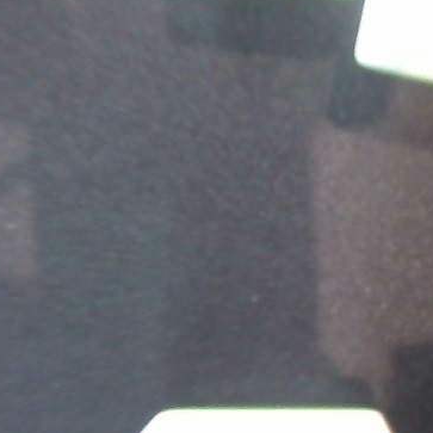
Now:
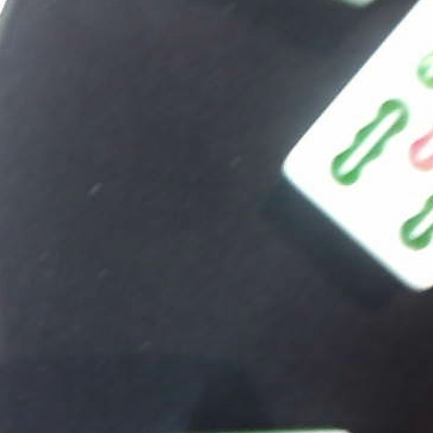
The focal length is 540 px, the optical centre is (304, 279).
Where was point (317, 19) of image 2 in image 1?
out of view
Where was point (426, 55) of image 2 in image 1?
out of view
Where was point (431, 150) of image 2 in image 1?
out of view
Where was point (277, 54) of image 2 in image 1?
out of view
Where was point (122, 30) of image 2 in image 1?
out of view
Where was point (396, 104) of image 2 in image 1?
out of view
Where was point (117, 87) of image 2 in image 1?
out of view
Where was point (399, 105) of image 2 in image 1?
out of view
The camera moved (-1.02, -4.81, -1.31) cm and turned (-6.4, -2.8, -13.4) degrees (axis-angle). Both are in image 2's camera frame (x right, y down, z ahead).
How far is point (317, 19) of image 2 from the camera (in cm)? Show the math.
Match in image 1: out of view, so can't triangulate
Depth ≈ 10.8 cm
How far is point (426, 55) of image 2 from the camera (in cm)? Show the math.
Match in image 1: out of view, so can't triangulate
Depth ≈ 8.8 cm
